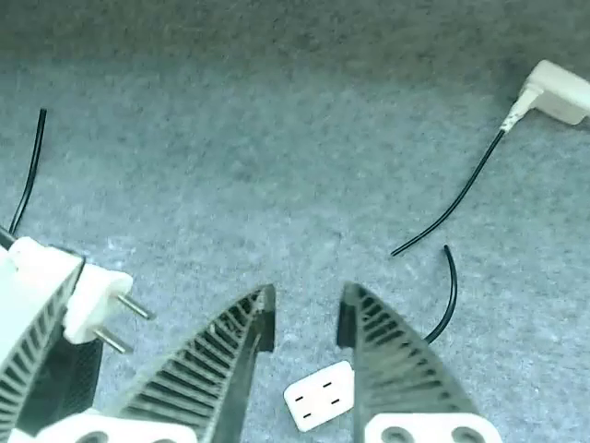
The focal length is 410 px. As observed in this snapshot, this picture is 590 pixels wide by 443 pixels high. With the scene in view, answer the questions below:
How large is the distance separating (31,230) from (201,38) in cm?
24.2

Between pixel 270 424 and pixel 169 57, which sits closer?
pixel 270 424

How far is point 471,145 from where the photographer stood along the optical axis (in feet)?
1.079

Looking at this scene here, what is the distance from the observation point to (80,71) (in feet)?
1.408

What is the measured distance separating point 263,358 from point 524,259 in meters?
0.203

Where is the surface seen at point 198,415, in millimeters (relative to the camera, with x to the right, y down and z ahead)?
(-21, 38, 82)

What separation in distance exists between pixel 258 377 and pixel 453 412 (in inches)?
9.78

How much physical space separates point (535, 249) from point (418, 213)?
0.085 metres

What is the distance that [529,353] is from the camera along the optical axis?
0.281 metres

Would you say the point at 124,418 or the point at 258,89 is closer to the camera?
the point at 124,418

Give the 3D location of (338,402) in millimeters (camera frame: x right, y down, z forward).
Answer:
(22, 120, 277)

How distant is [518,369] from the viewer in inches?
11.01

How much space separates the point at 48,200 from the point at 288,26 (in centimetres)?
27.8

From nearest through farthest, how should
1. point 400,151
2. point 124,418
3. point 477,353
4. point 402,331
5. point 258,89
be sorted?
point 124,418 → point 402,331 → point 477,353 → point 400,151 → point 258,89

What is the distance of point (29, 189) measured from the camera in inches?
15.60

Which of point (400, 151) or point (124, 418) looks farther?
point (400, 151)

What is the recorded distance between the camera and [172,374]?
0.091 meters

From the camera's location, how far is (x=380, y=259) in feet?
1.041

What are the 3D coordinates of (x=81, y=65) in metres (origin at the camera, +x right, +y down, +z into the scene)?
(-0.231, -0.161, 0.431)

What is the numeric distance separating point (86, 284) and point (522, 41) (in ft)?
1.203

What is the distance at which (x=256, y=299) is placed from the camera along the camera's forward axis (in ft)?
0.405

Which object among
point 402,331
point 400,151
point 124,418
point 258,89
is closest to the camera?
point 124,418

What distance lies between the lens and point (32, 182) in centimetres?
39.9
